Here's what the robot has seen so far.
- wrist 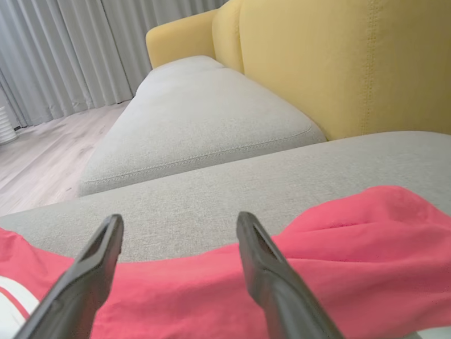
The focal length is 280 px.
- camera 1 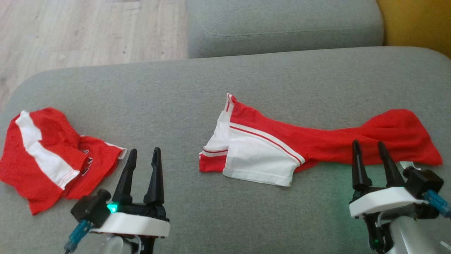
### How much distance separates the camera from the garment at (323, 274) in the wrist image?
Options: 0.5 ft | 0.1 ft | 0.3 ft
0.5 ft

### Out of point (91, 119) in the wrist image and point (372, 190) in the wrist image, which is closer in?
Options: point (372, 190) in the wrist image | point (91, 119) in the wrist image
point (372, 190) in the wrist image

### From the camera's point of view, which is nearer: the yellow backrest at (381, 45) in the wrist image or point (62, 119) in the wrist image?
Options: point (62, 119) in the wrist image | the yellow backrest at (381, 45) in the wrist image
the yellow backrest at (381, 45) in the wrist image

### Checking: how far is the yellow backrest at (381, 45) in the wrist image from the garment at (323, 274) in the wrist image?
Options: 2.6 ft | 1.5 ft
1.5 ft

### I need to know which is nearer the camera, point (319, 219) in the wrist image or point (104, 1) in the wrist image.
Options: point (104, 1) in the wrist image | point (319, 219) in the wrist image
point (319, 219) in the wrist image

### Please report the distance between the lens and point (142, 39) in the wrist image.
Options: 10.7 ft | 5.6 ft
10.7 ft

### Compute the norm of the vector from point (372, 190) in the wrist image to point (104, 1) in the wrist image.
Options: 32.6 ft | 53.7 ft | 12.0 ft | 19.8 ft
12.0 ft

